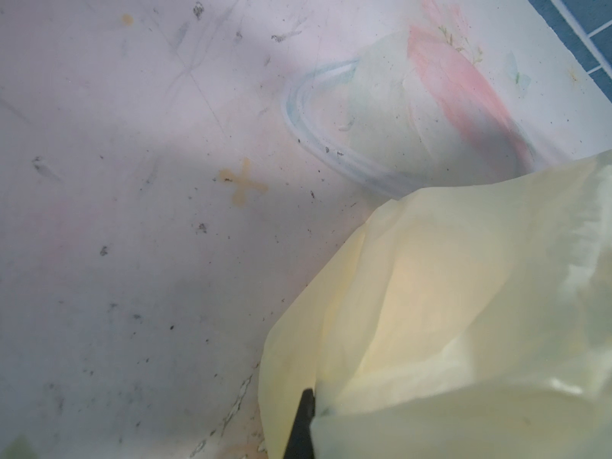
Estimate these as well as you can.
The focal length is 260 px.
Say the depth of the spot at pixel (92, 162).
11.0 centimeters, roughly.
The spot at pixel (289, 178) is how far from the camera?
14.4 centimeters, roughly.
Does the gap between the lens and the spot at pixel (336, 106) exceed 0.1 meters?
Yes.
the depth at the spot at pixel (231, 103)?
It's 13.8 centimeters away.
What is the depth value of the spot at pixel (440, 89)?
Roughly 21.3 centimeters from the viewpoint.
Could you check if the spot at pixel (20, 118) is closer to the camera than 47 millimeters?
No.
